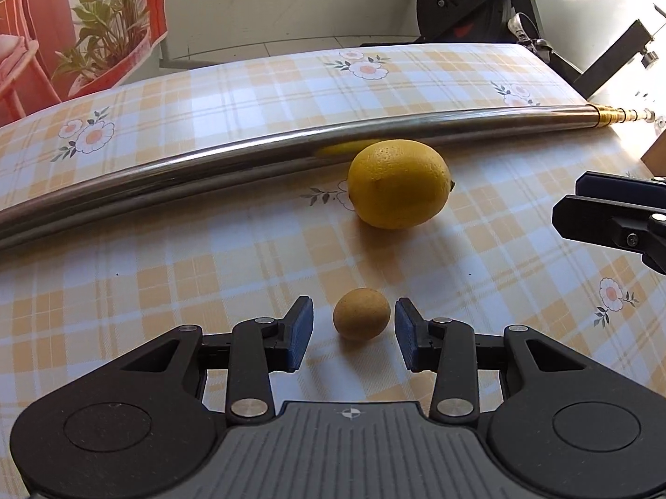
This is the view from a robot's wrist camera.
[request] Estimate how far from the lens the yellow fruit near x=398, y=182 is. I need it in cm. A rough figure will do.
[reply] 19
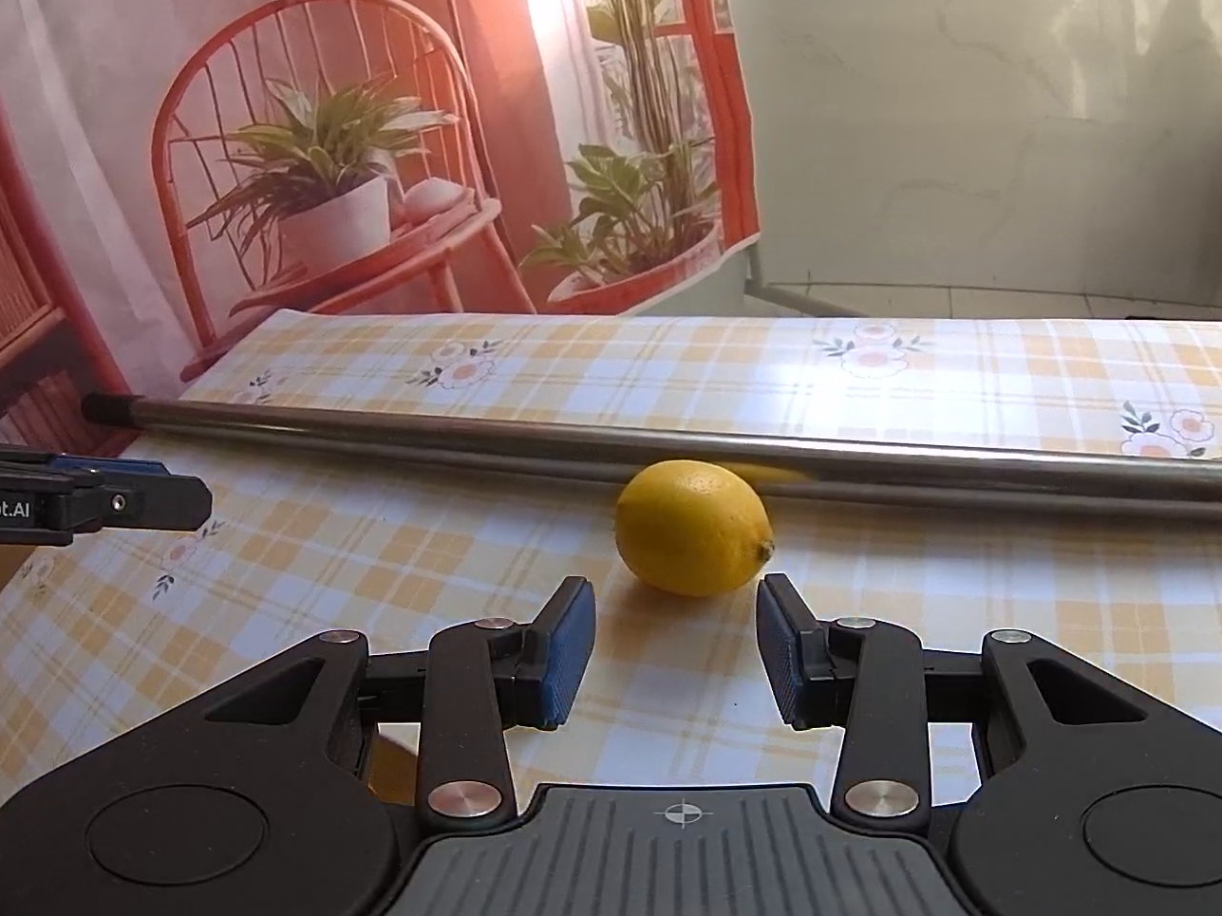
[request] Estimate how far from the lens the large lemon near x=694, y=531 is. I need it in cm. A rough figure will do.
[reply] 26
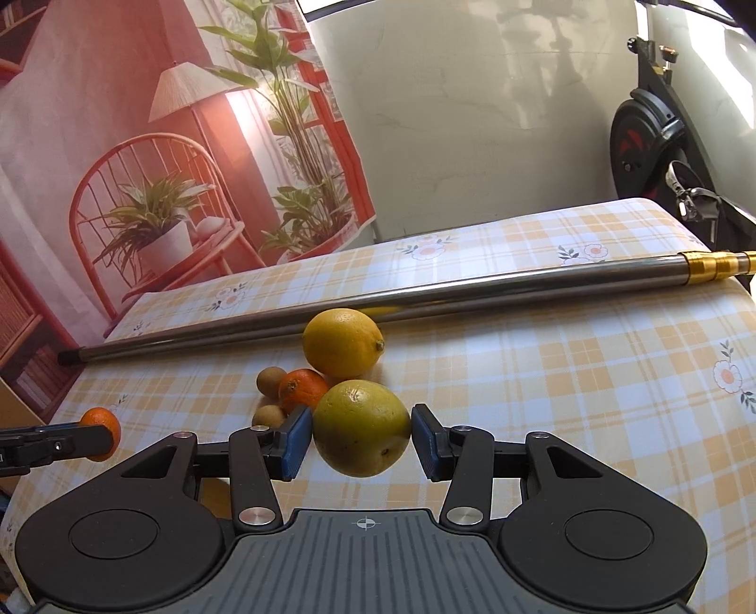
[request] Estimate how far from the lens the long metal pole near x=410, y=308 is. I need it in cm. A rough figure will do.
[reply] 30
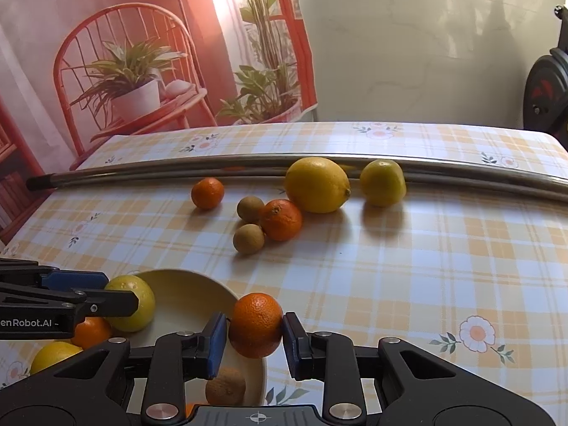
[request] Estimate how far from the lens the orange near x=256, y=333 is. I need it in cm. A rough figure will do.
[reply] 13
